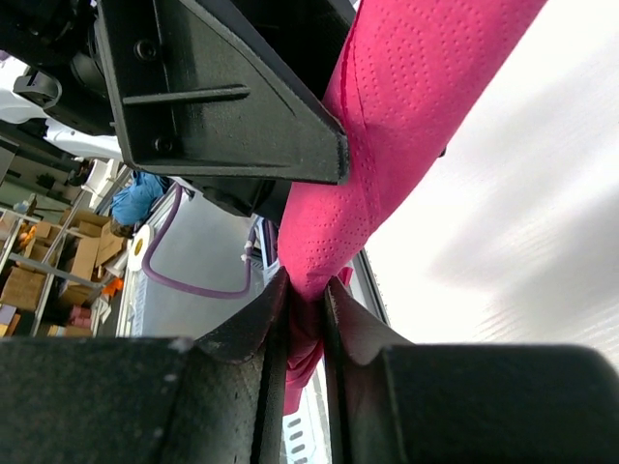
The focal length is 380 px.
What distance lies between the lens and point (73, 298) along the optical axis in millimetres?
3957

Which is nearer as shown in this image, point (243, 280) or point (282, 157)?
point (282, 157)

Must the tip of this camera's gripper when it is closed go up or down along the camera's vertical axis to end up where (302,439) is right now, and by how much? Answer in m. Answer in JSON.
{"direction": "down", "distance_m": 0.168}

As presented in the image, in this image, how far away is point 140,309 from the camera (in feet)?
2.374

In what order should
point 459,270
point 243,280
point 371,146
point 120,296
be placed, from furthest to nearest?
point 120,296 → point 243,280 → point 459,270 → point 371,146

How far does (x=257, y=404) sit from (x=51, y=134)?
0.474 m

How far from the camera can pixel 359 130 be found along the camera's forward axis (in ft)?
0.321

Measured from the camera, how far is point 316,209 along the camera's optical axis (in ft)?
0.358

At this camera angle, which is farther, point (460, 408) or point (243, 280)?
point (243, 280)

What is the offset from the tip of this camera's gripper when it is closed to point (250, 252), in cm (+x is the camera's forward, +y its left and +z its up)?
(35.5, 7.7, -1.0)

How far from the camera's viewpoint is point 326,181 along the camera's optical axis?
0.314ft

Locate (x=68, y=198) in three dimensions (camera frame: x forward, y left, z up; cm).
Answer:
(463.3, 299.7, 40.7)

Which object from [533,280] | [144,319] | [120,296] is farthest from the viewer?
[120,296]

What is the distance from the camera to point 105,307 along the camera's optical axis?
151.54 inches

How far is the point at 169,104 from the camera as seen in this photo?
132mm

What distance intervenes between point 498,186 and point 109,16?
0.271m

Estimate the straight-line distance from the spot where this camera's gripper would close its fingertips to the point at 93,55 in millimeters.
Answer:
157

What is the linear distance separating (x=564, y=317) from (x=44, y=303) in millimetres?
4447

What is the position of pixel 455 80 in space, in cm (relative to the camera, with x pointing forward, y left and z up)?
(8.8, -3.4, 3.5)

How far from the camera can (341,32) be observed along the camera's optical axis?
0.138 metres

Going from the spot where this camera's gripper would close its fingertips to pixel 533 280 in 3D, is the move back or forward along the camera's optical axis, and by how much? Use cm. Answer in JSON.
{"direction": "forward", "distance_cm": 9.8}

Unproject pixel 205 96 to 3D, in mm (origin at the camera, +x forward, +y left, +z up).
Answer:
(111, 31, 40)

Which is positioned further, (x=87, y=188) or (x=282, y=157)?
(x=87, y=188)

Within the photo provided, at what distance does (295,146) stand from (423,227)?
250mm

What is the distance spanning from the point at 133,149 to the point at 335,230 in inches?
2.94

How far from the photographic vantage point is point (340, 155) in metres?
0.092

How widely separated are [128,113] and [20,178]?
18.060 feet
